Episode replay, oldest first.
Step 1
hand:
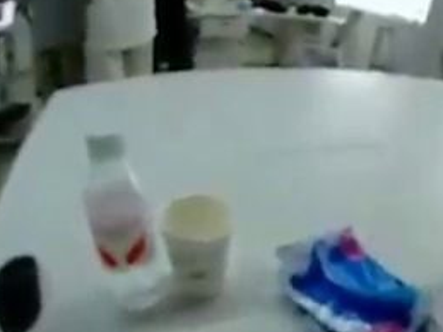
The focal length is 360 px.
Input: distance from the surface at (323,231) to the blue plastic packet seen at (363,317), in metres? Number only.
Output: 0.158
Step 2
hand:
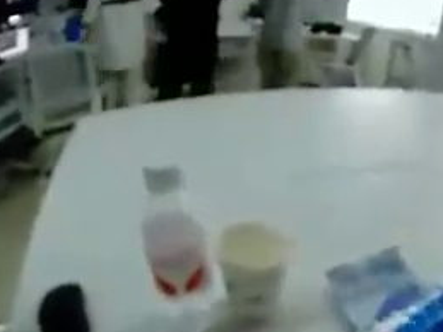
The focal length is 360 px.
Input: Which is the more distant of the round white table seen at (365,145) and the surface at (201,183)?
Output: round white table seen at (365,145)
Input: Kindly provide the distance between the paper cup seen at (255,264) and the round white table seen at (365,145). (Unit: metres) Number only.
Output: 0.541
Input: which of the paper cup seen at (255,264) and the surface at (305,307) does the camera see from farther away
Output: surface at (305,307)
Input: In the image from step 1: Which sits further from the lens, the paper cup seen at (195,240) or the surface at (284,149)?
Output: surface at (284,149)
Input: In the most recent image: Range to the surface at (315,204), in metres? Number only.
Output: 0.544
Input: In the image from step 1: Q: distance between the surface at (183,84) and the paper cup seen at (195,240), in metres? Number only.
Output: 0.765
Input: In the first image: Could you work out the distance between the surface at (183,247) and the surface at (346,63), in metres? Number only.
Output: 3.291
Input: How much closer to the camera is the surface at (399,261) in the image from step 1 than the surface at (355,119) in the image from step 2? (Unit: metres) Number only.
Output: 0.535
